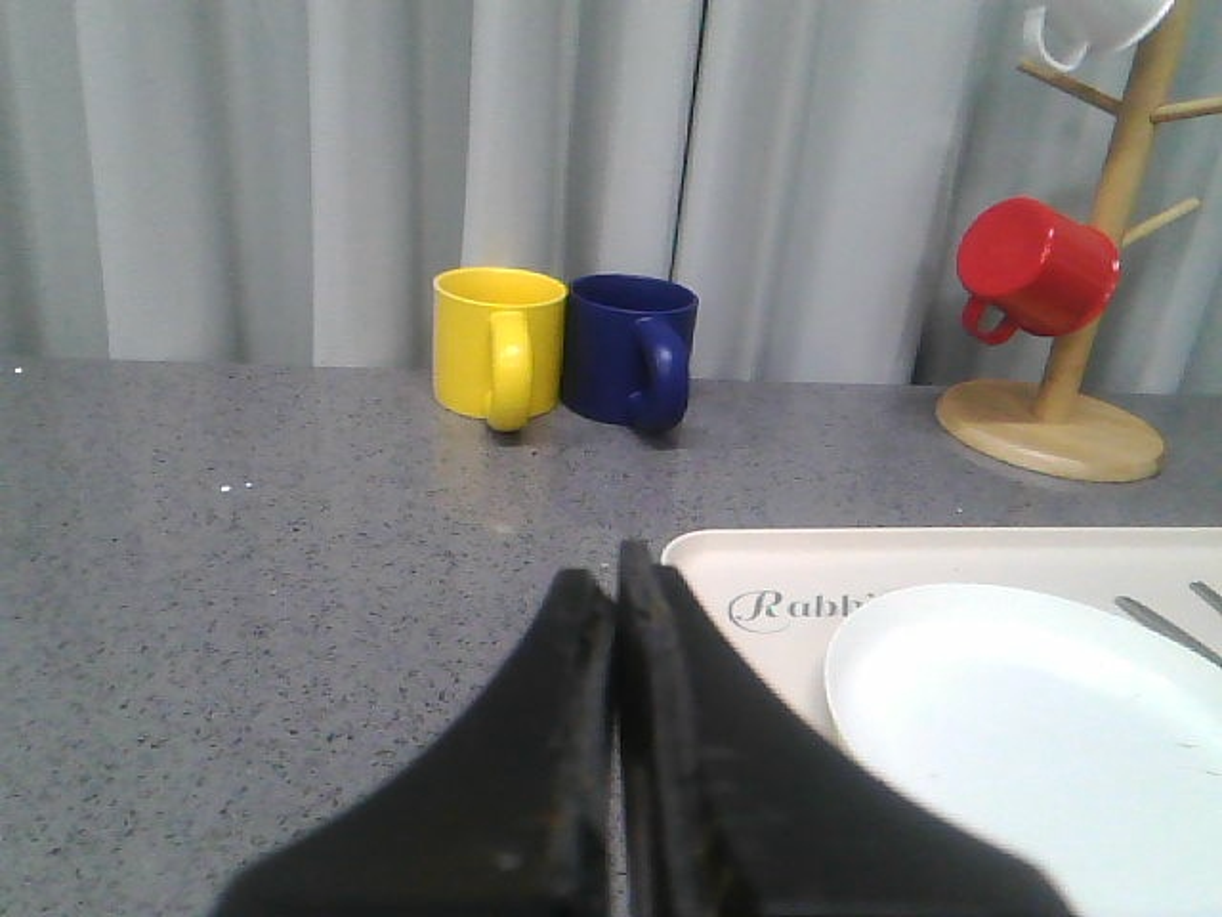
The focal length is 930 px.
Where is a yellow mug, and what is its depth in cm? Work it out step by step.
Pixel: (499, 316)
Edges: (434, 349), (560, 349)
Apparent size = 560 - 434 = 126 px
Real size ≈ 8.2 cm
Depth = focal length · real size / apparent size = 930 · 8.2 / 126 = 60.5 cm
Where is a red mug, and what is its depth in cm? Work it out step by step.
Pixel: (1033, 262)
Edges: (1029, 199), (1046, 334)
Apparent size = √((1046 - 1029)² + (334 - 199)²) = 136 px
Real size ≈ 8.4 cm
Depth = focal length · real size / apparent size = 930 · 8.4 / 136 = 57.4 cm
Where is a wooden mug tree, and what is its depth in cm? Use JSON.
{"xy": [1045, 428], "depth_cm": 65.6}
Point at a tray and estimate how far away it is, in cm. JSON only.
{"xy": [774, 587], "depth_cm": 45.8}
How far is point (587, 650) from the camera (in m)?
0.092
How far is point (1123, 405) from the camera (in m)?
0.747
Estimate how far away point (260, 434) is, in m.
0.565
